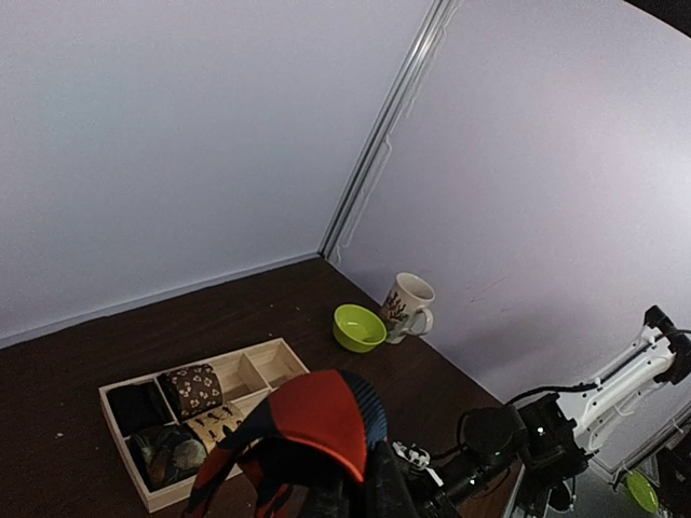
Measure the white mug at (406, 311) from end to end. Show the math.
True size ~ 14.0 cm
Opposite edges: (404, 337), (409, 273)
Size in pixels = sqrt((409 - 404)**2 + (337 - 273)**2) = 64 px
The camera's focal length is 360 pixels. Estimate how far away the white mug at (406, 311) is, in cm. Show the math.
Distance from the camera = focal length * true size / size in pixels = 360 * 14.0 / 64 = 78.8 cm
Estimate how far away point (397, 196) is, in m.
0.912
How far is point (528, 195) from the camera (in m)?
0.721
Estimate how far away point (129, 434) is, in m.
0.344
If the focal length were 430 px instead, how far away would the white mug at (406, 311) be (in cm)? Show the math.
Distance from the camera = focal length * true size / size in pixels = 430 * 14.0 / 64 = 94.1 cm
